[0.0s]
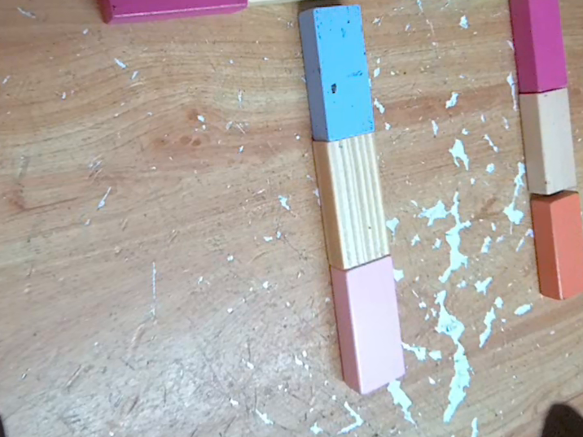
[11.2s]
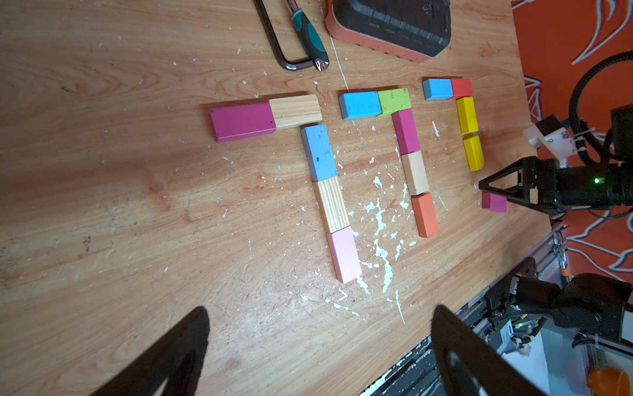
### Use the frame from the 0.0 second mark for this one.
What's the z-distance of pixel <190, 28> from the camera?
Approx. 23.3 cm

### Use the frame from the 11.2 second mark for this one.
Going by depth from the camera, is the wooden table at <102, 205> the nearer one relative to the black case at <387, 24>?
Yep

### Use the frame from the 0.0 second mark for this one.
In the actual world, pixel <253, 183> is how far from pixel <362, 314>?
Approx. 8.3 cm

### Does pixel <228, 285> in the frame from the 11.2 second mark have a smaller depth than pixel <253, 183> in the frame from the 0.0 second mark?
Yep

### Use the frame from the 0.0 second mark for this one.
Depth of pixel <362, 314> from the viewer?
Approx. 28.4 cm

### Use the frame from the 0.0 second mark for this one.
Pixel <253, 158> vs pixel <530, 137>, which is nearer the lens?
Pixel <253, 158>

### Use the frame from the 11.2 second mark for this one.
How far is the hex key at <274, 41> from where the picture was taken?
Approx. 25.3 cm

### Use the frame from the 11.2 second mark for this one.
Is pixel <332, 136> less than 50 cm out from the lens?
Yep

